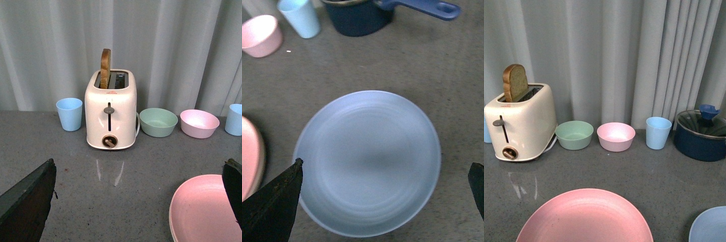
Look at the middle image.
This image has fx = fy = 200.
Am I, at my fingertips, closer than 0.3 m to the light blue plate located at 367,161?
Yes.
